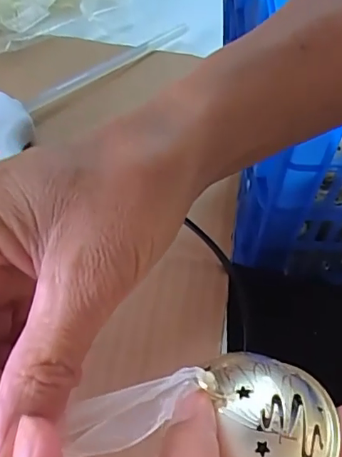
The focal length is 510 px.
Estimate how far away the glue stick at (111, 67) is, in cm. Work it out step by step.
Opposite edges: (25, 108), (187, 27)
Real size: about 12.4 cm
Size in pixels = sqrt((187 - 25)^2 + (108 - 27)^2) = 181 px
Distance from the camera = focal length * real size / size in pixels = 510 * 12.4 / 181 = 34.9 cm
